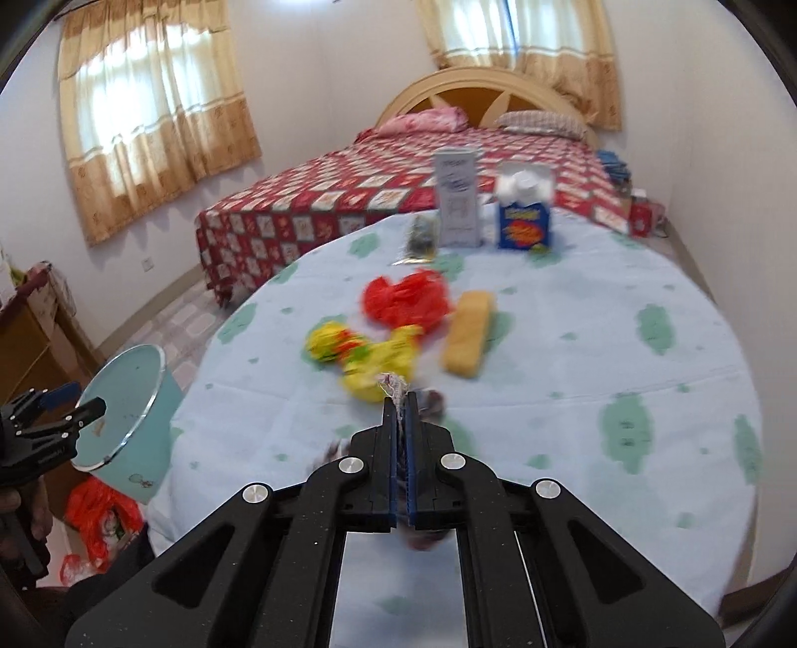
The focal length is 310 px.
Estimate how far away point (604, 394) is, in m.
0.186
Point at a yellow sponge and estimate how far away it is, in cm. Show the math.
Pixel: (468, 329)
Edges: (450, 328), (486, 337)
Apparent size = √((486 - 450)² + (337 - 328)²) = 37 px
True size ≈ 3.0 cm
Distance from the camera = focal length · true size / apparent size = 310 · 3.0 / 37 = 25.1 cm
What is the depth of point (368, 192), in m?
0.701
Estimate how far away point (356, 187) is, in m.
0.748
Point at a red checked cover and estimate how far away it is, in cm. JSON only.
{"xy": [258, 230], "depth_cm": 96.0}
